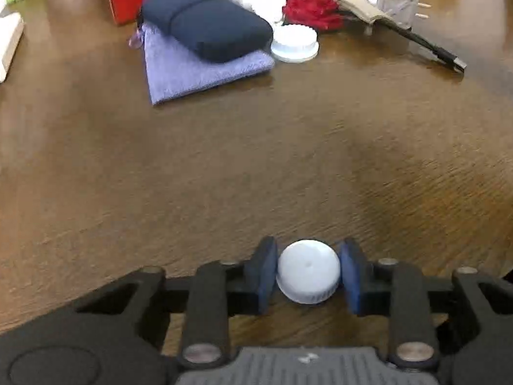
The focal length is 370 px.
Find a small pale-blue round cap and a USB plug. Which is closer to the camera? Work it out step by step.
Small pale-blue round cap: at (307, 271), depth ~ 13.4 cm
USB plug: at (430, 45), depth ~ 30.7 cm
Depths: 13.4 < 30.7
Closer: small pale-blue round cap
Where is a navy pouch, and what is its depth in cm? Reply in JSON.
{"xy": [203, 22], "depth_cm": 27.8}
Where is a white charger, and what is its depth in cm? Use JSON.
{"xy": [395, 2], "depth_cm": 33.6}
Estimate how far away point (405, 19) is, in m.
0.346
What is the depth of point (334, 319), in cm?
14.9
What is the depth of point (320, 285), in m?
0.132
